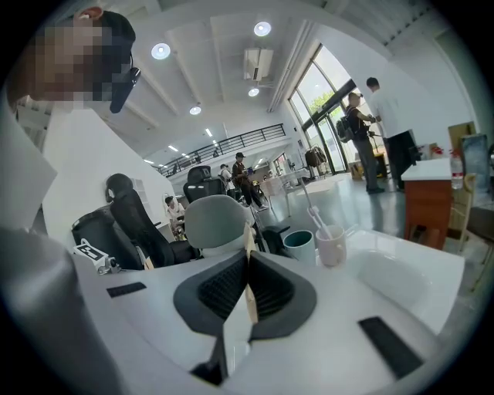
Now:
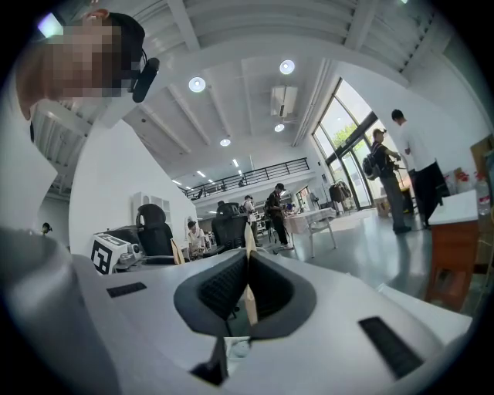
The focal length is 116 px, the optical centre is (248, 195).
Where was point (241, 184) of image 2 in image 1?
[215, 154]
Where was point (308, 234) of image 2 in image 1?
[283, 194]
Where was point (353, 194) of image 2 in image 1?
[328, 159]
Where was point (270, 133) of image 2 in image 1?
[244, 98]
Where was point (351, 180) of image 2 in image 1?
[327, 145]
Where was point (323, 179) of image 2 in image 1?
[299, 145]
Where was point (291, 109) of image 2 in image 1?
[266, 72]
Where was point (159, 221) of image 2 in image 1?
[127, 188]
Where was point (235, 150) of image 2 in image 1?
[206, 119]
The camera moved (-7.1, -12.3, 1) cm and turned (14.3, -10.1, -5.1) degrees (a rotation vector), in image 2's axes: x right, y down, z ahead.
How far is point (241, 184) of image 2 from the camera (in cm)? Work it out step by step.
Same point in image 1: (215, 154)
Lens distortion: small
With the camera's turn undone = (215, 154) rotated by (-14.3, 10.1, 5.1) degrees = (240, 184)
Parallax in x = 240 − 241 = -1 px, too small to triangulate
Estimated depth ≈ 673.0 cm
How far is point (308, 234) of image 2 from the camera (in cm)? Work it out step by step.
Same point in image 1: (283, 194)
Lens distortion: too large to triangulate
Estimated depth ≈ 172.5 cm
